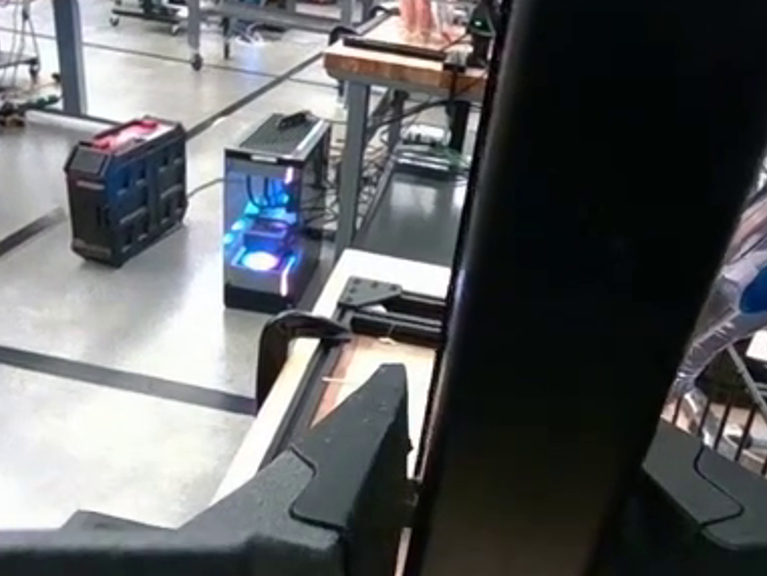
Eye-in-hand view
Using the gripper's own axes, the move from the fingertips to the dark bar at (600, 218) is 0.006 meters to the right, 0.041 meters up and 0.040 meters back.
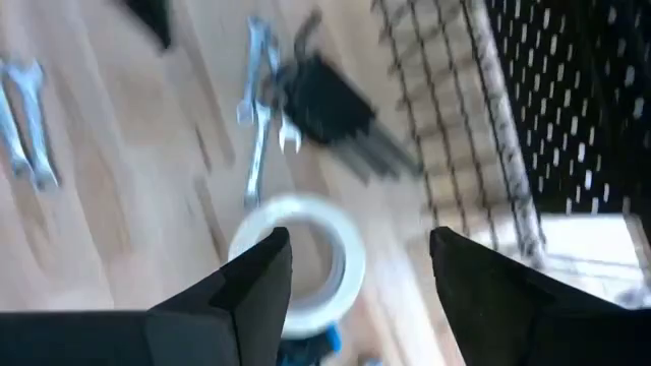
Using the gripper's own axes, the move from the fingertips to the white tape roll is 0.024 meters to the left, 0.142 meters down and 0.126 meters forward.
